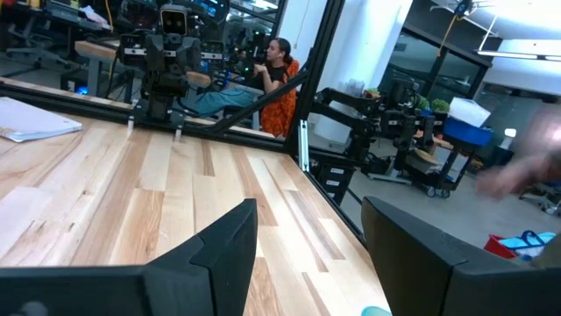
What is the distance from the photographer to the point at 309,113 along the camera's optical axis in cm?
82.8

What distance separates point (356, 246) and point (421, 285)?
432 millimetres

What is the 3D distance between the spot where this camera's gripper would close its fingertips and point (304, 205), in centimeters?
45.7

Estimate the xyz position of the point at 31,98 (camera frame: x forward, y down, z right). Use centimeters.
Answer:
(61.5, -13.6, -55.3)

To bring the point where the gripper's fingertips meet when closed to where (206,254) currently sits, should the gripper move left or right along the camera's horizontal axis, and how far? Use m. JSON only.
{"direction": "left", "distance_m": 0.027}

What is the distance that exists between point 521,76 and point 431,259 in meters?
5.60

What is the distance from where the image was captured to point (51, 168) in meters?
0.42

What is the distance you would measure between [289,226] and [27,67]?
4.62m

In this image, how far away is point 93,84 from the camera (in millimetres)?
1727

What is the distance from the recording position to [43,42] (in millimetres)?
3665

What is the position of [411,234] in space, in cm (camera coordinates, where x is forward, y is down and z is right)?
(7.3, 1.9, 3.3)

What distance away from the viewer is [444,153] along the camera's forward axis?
3437 mm

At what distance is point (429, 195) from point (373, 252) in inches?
150.01

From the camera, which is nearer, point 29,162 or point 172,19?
point 29,162

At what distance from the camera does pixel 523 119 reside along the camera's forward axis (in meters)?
4.16

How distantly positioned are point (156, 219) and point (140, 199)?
5.4 cm

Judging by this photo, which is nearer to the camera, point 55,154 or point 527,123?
point 55,154

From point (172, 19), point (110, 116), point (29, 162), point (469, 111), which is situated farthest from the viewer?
point (469, 111)

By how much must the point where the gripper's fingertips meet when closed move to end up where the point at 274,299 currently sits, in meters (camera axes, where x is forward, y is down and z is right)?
(0.207, 0.136, -0.020)

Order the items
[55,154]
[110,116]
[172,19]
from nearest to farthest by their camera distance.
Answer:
[55,154], [172,19], [110,116]

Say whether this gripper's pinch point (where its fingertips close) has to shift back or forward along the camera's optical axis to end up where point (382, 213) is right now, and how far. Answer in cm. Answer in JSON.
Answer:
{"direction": "back", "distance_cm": 2.1}

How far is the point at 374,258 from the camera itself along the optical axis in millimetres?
94

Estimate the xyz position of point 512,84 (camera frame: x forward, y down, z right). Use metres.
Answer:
(4.285, -1.163, 3.497)

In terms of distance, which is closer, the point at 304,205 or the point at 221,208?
the point at 221,208

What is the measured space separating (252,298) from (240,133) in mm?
553

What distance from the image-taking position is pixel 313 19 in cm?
426.4

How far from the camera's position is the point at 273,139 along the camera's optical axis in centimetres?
85.4
